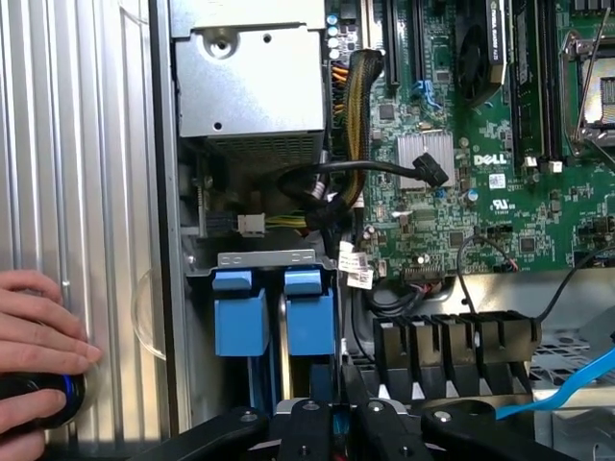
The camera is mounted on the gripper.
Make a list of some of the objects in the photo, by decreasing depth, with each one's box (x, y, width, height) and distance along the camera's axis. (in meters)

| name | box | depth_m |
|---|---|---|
| green motherboard | [363, 0, 252, 278] | 0.304 |
| silver heat sink | [397, 131, 58, 58] | 0.296 |
| blue cable | [412, 80, 30, 29] | 0.291 |
| black cooling fan | [455, 0, 52, 107] | 0.247 |
| black cable connector | [412, 153, 37, 34] | 0.241 |
| black cable connector | [205, 211, 33, 25] | 0.184 |
| blue cable | [496, 349, 119, 71] | 0.182 |

